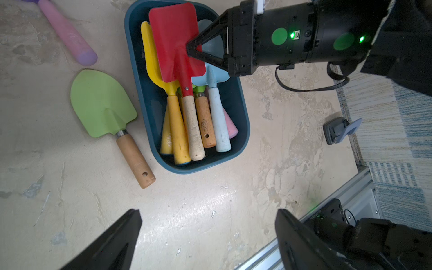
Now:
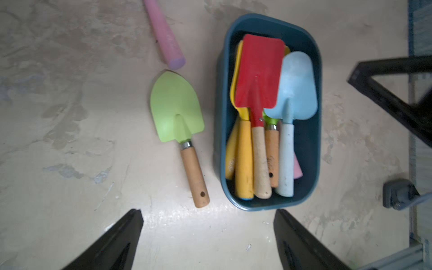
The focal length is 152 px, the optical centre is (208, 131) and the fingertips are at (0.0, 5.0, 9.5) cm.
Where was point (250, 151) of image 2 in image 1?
[180, 122]
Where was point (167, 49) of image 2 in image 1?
[71, 46]
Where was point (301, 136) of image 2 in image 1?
[232, 98]
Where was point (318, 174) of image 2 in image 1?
[248, 125]
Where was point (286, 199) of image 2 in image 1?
[225, 154]
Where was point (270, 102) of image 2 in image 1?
[195, 70]
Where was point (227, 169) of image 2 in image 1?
[166, 145]
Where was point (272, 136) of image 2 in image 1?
[201, 102]
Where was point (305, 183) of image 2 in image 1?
[241, 136]
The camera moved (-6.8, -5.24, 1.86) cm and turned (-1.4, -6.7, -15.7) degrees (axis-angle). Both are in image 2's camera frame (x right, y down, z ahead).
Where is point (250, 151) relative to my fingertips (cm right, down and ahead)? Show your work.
Same point in image 1: (180, 122)
Lens distortion: small
Corrected for the turn = (180, 122) rotated by (1.4, 6.7, 15.7) degrees = (202, 114)
Disparity in x = 202 − 250 = -48 px
Pixels from centre = 202 − 208 = -6 px
Depth = (focal length × move right − pixels from centre × move ahead) / disparity = (152 × (-6.8) − (-6) × 1.86) / (-48) = (-1033.6 − (-11.16)) / (-48) = -1022.44 / (-48) = 21.3 cm
Right of the camera = (x − centre x) × depth / focal length = (250 − 208) × 21.3 / 152 = 5.9 cm
Down from the camera = (y − centre y) × depth / focal length = (151 − 131) × 21.3 / 152 = 2.8 cm
From the fingertips = (right, down, depth) − fingertips = (5.9, 2.8, 21.3) − (0.0, 5.0, 9.5) = (5.9, -2.2, 11.8) cm
Is that point where the fingertips would close? no
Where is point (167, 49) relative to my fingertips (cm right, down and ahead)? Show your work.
Same point in image 1: (71, 46)
Lens distortion: small
Corrected for the turn = (71, 46) rotated by (1.4, 6.7, 15.7) degrees = (124, 19)
Disparity in x = 124 − 167 = -43 px
Pixels from centre = 124 − 208 = -84 px
Depth = (focal length × move right − pixels from centre × move ahead) / disparity = (152 × (-6.8) − (-84) × 1.86) / (-43) = (-1033.6 − (-156.24)) / (-43) = -877.36 / (-43) = 20.4 cm
Right of the camera ≈ -5.6 cm
Down from the camera ≈ -10.4 cm
From the fingertips = (right, down, depth) − fingertips = (-5.6, -10.4, 20.4) − (0.0, 5.0, 9.5) = (-5.6, -15.4, 10.9) cm
Is that point where the fingertips would close? no
